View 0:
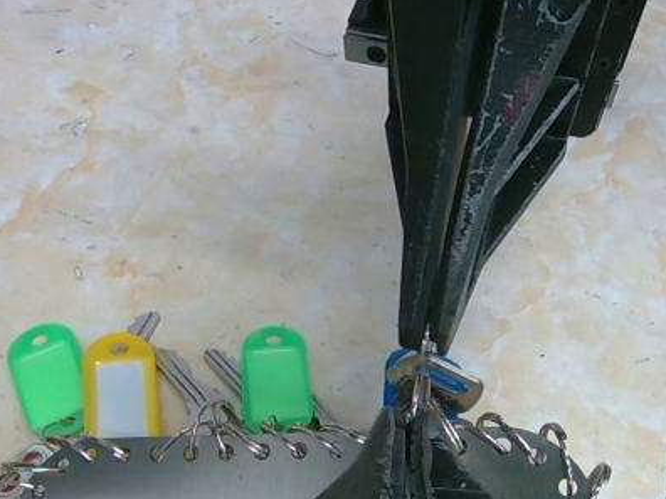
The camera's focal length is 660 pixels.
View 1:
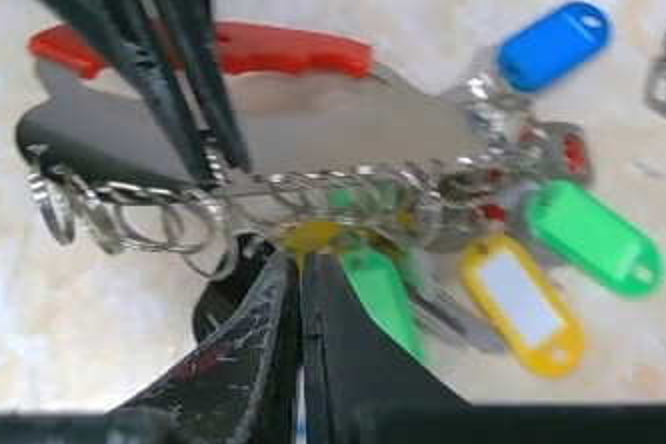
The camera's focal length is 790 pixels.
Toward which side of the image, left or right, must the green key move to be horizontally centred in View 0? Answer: right
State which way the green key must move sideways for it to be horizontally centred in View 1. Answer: left
